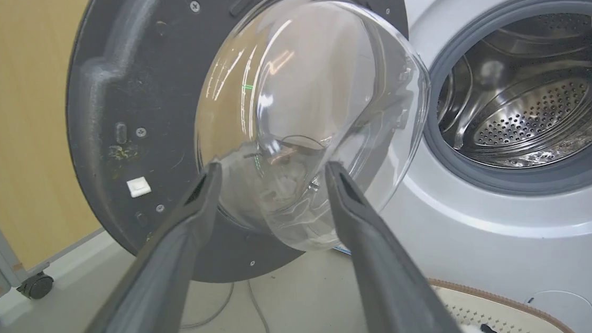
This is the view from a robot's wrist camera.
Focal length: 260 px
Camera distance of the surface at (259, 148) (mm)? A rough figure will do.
around 236 mm
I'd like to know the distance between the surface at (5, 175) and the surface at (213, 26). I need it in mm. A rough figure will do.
around 622 mm
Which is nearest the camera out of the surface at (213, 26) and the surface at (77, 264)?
the surface at (213, 26)
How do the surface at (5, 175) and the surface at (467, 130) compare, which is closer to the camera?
the surface at (5, 175)
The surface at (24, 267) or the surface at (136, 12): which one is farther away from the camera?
the surface at (24, 267)
